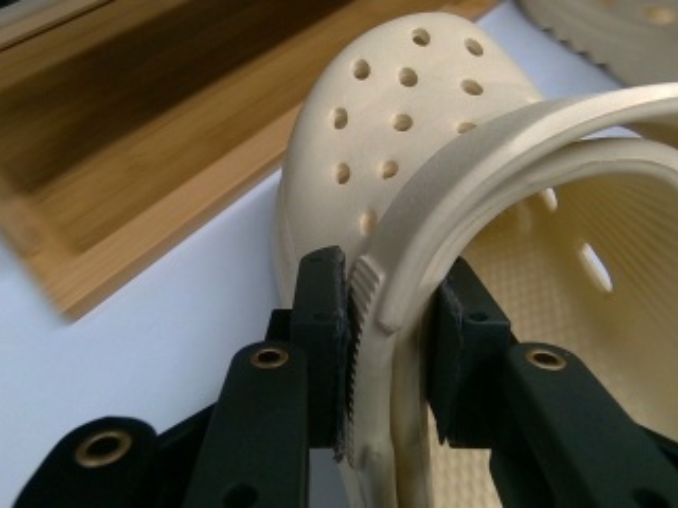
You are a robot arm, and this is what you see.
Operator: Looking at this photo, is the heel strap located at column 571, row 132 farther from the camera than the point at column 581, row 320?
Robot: no
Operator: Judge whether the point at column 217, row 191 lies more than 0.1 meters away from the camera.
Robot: yes
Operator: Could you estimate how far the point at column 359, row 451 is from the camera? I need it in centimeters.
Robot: 8.3 centimeters
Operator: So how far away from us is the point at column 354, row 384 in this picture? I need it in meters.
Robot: 0.083 meters
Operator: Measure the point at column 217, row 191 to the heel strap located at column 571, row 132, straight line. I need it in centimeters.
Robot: 17.3 centimeters
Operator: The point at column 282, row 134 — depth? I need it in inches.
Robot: 9.4 inches
